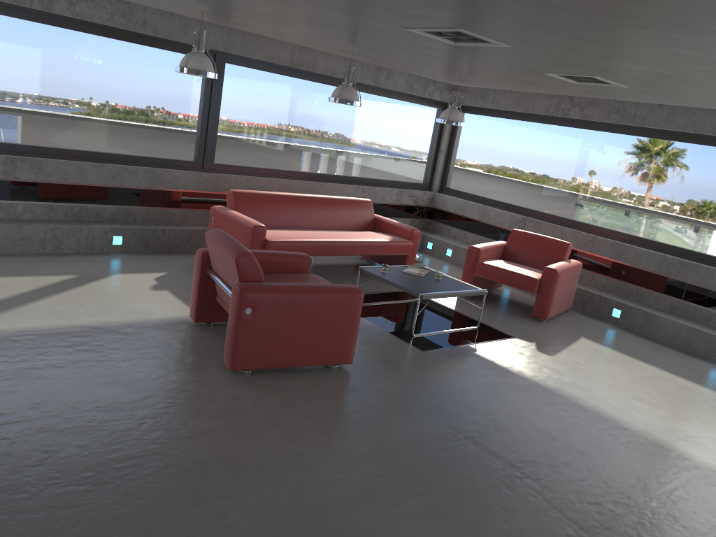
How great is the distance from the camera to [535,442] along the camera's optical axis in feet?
14.1

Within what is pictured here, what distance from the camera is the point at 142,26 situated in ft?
22.7

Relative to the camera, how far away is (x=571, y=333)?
7.08 m

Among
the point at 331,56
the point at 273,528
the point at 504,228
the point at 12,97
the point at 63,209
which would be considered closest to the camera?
the point at 273,528

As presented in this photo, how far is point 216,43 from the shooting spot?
7.50 metres

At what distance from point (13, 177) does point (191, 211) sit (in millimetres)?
2052

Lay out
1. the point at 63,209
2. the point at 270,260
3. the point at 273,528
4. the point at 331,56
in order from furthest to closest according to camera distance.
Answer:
the point at 331,56 > the point at 63,209 > the point at 270,260 > the point at 273,528

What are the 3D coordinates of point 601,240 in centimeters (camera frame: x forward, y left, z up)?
(833, -327, 38)

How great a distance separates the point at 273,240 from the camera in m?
6.82

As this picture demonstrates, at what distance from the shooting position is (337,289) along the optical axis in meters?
4.73

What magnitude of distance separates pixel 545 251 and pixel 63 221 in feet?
19.0

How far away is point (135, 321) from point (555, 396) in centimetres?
356

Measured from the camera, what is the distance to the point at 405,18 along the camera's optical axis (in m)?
4.17

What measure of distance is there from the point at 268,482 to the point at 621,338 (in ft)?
17.5

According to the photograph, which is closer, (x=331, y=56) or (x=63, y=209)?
(x=63, y=209)

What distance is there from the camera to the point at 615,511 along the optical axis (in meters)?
3.60

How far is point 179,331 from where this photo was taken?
5.16m

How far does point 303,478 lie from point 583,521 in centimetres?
157

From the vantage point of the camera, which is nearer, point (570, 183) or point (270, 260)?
point (270, 260)

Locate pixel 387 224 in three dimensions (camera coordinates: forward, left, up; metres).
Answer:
(8.59, -0.40, 0.61)

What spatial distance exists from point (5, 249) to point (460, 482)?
17.3 feet

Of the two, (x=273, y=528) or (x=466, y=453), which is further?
(x=466, y=453)

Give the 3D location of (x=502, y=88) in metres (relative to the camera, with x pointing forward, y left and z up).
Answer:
(8.05, -1.88, 2.34)
